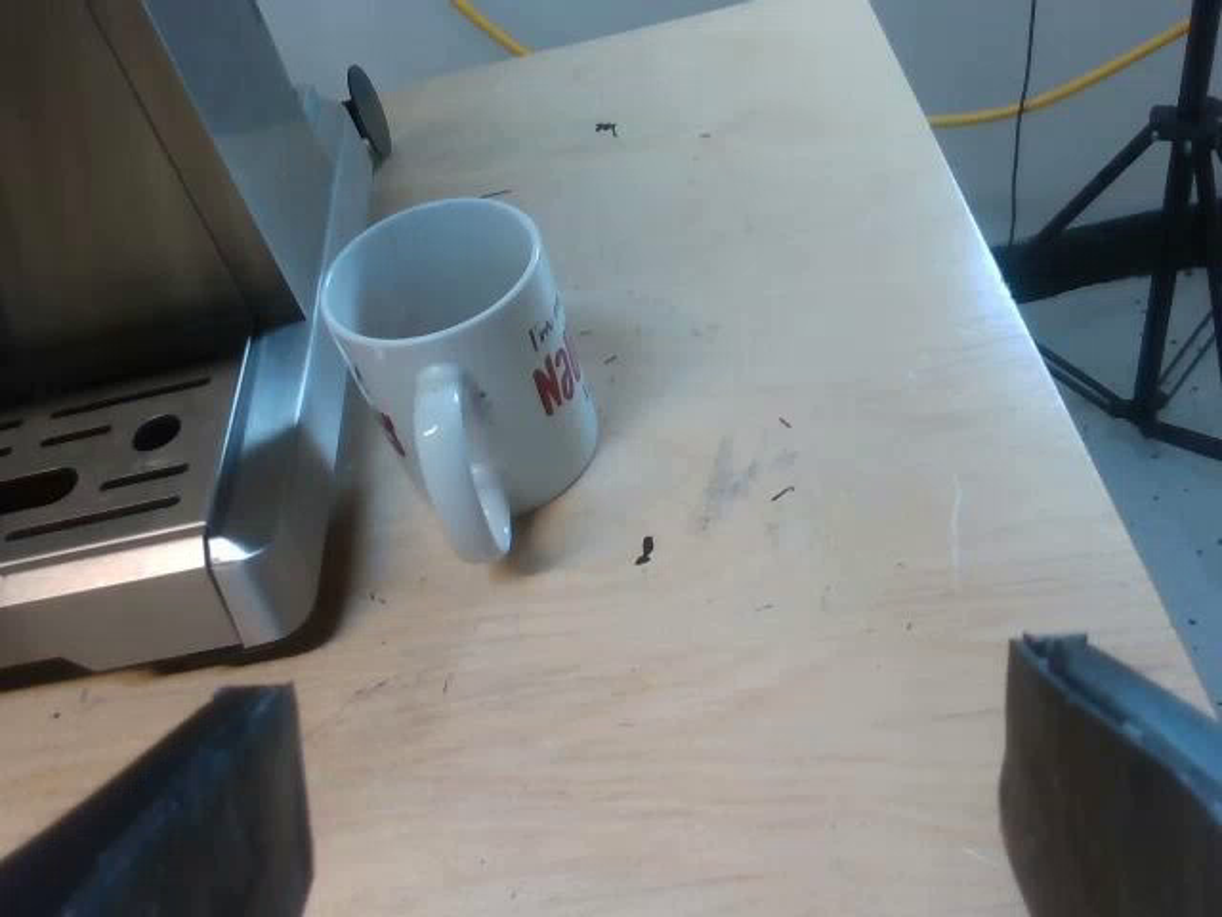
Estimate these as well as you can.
[INFO] the white mug long side: 4.8 inches
[INFO] dist the black tripod located at (1163, 253) to the white mug located at (468, 363): 44.4 inches
[INFO] the white mug width: 3.1 inches
[INFO] the black tripod range from camera: 51.0 inches
